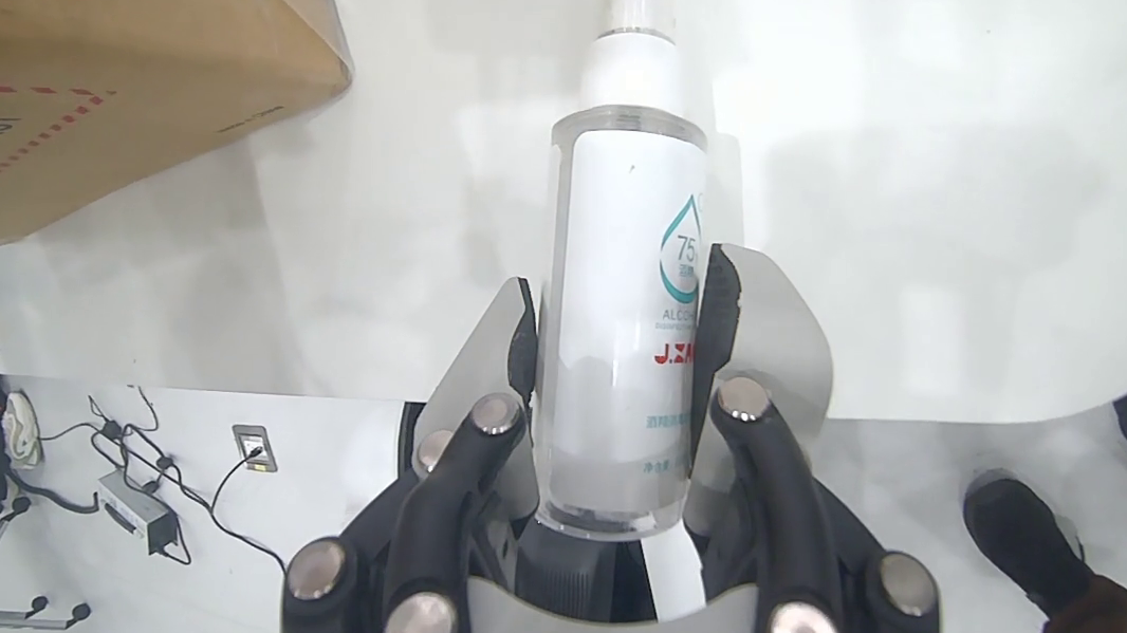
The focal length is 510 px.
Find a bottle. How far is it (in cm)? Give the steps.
Position in the image: (622, 299)
Edge pixels: (554, 232), (702, 242)
Size in the image = √((702 - 554)² + (242 - 232)²) = 148 px
True size ≈ 3.3 cm
Distance from the camera = focal length × true size / size in the image = 510 × 3.3 / 148 = 11.4 cm
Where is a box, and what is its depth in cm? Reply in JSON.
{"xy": [151, 13], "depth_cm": 11.0}
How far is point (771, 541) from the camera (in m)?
0.066
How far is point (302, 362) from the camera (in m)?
0.211
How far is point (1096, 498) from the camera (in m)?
0.666
